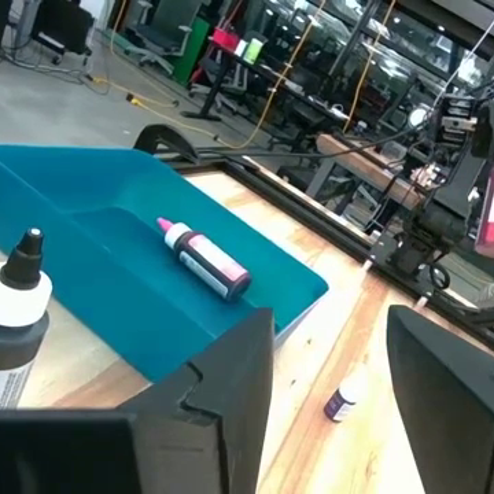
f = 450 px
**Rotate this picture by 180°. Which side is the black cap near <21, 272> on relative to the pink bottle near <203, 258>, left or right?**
Right.

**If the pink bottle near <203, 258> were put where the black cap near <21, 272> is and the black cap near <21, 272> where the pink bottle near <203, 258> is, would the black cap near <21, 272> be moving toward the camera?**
No.

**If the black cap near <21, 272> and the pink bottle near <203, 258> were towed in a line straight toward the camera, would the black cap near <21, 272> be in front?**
Yes.

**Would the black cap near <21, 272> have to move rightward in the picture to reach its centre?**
Yes.

